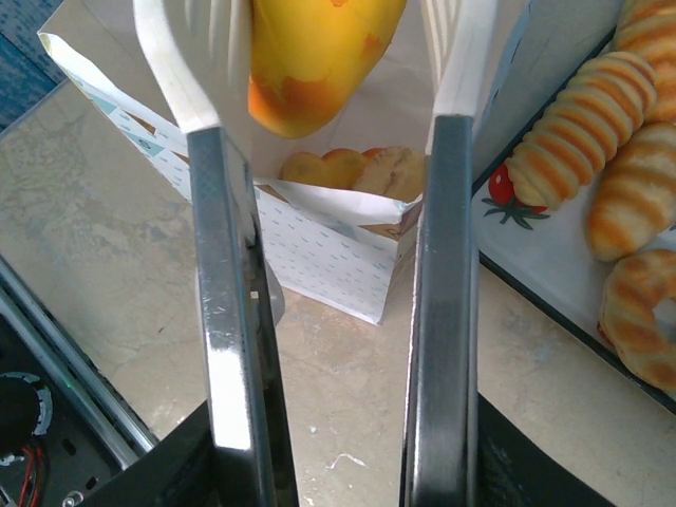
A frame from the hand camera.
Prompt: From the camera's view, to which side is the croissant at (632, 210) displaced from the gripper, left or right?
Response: Right

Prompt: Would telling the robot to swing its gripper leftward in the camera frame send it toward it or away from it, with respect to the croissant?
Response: Away from it

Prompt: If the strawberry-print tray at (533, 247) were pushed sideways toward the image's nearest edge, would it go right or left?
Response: Right

